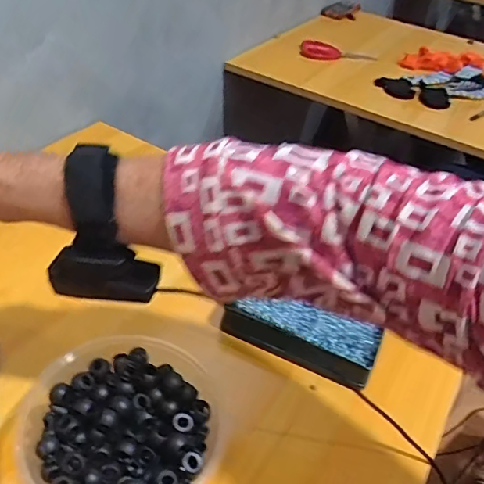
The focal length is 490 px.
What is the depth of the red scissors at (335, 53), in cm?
106.1
